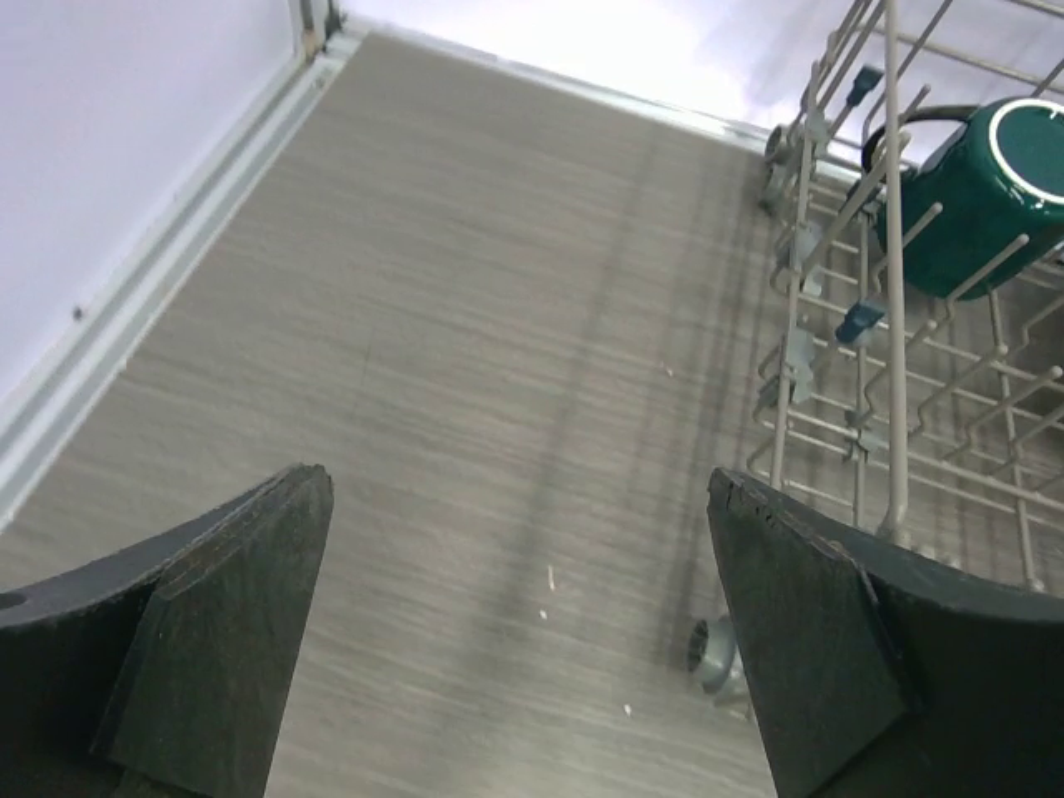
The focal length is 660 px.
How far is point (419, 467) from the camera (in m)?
0.330
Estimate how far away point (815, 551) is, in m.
0.095
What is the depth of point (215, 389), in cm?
33.3
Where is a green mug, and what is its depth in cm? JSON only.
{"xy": [981, 200], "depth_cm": 34.4}
